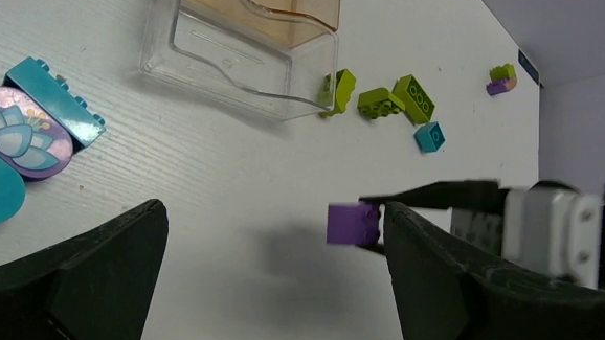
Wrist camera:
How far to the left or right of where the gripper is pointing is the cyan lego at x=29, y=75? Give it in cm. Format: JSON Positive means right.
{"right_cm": -15.8}
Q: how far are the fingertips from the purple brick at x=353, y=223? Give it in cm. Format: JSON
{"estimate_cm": 17.5}
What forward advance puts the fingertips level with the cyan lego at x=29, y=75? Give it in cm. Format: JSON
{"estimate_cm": 12.1}
